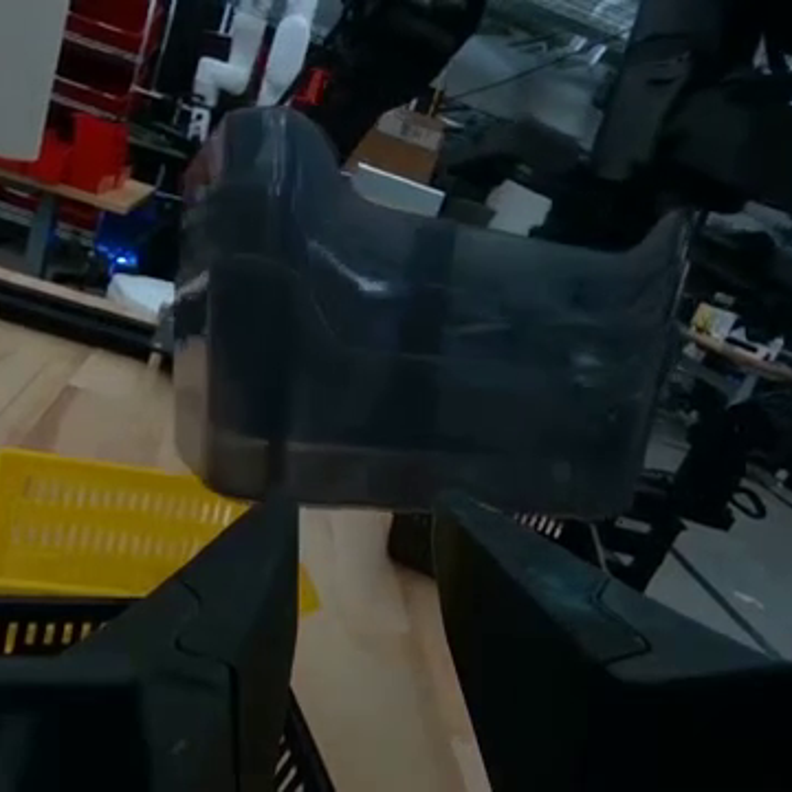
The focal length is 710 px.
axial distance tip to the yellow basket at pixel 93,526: 25 centimetres
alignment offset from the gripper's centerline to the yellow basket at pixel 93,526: 13 centimetres to the left, then 14 centimetres down
